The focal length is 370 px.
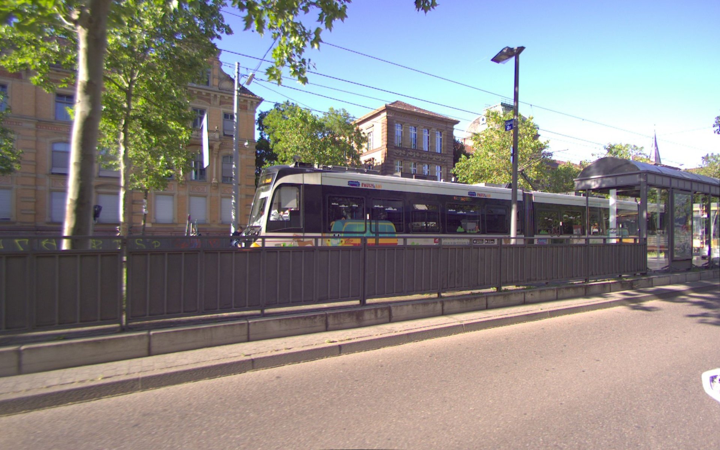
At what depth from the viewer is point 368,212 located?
43.3 ft

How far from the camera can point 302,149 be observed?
2653 centimetres

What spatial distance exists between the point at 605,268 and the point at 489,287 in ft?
12.8

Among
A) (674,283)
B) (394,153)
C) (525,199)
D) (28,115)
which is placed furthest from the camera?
(394,153)

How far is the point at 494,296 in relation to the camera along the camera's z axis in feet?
21.0

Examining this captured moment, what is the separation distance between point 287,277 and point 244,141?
28.8m

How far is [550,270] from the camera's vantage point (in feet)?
24.5

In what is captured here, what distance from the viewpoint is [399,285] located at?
5509 mm

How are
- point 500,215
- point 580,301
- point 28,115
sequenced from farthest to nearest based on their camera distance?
point 28,115 > point 500,215 > point 580,301

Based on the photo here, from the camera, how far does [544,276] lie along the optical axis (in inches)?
288

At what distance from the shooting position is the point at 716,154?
71.3m

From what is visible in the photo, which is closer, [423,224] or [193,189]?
[423,224]

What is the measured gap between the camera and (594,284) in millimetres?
8082

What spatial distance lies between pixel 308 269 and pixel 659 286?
8854 mm

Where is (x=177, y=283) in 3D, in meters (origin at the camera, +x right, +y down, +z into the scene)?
(-2.00, 0.58, 3.99)

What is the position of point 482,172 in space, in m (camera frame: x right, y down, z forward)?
(13.26, -5.90, 40.90)

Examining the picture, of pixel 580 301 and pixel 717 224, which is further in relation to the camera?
pixel 717 224

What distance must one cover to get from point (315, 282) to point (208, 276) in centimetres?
133

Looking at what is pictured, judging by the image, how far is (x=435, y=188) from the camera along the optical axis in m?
14.9

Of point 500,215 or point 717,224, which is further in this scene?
point 500,215

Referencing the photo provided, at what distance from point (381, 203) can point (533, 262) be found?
6.94m

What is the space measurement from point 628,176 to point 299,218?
9536 mm

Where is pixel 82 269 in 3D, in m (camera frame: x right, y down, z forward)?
(-2.73, 0.39, 3.60)
